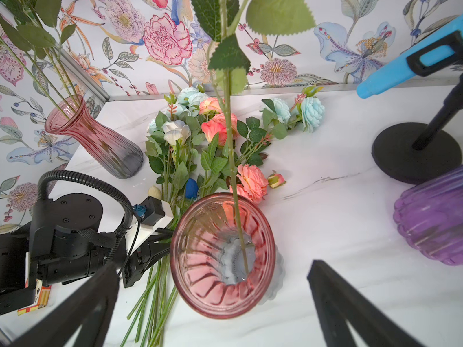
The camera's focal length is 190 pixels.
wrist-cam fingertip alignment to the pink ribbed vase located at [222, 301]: right: 0 inches / down: 3 inches
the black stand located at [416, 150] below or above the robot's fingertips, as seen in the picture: above
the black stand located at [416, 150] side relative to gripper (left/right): right
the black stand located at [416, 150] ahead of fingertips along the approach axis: 10 inches
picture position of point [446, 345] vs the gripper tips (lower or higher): lower
